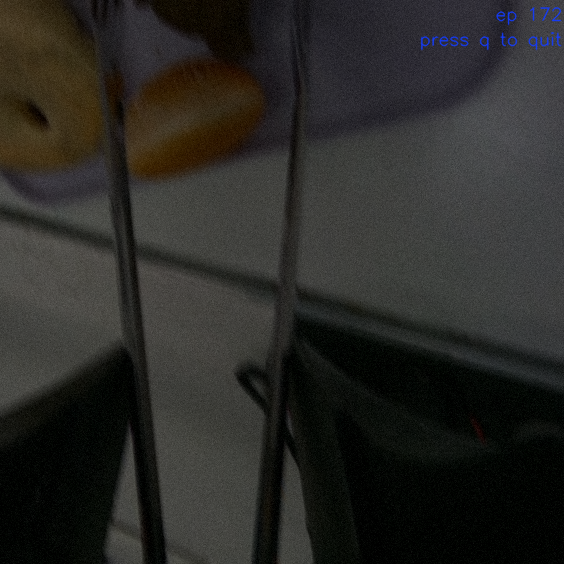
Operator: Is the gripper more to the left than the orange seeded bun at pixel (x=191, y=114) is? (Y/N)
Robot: N
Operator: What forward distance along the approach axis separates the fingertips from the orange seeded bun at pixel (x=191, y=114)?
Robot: about 11cm
